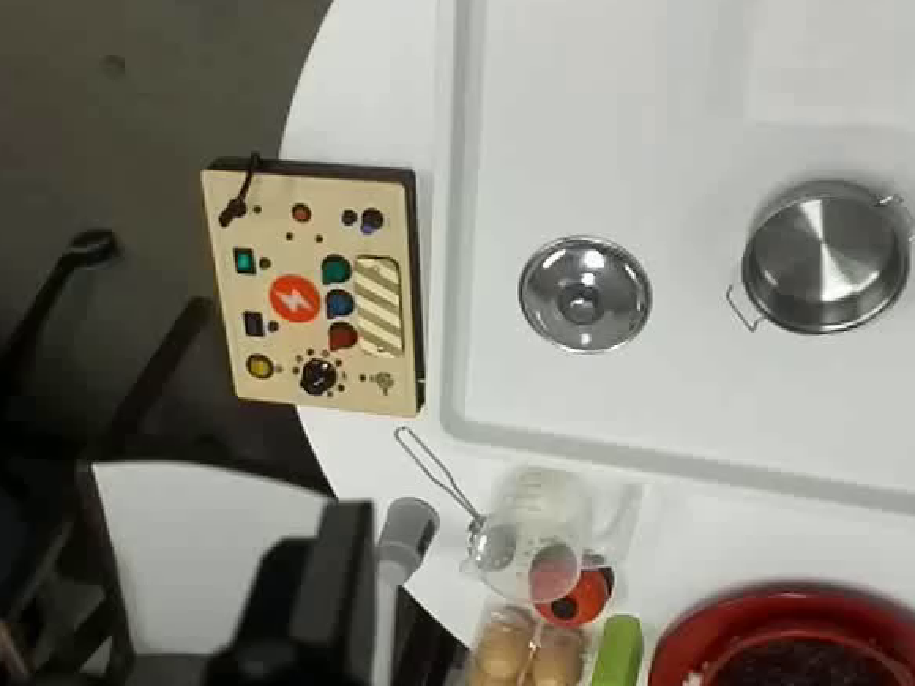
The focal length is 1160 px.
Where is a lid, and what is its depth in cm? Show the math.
Pixel: (582, 292)
Edges: (519, 294), (650, 294)
Size in pixels = 650 - 519 = 131 px
Physical size ~ 9.4 cm
Distance from the camera = focal length * physical size / size in pixels = 1160 * 9.4 / 131 = 83.2 cm
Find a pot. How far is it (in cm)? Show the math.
Pixel: (825, 257)
Edges: (743, 251), (908, 264)
Size in pixels = sqrt((908 - 743)**2 + (264 - 251)**2) = 166 px
Physical size ~ 10.2 cm
Distance from the camera = focal length * physical size / size in pixels = 1160 * 10.2 / 166 = 71.3 cm
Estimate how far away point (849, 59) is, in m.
0.678
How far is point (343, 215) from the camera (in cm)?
81.2
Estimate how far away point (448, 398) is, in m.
0.890
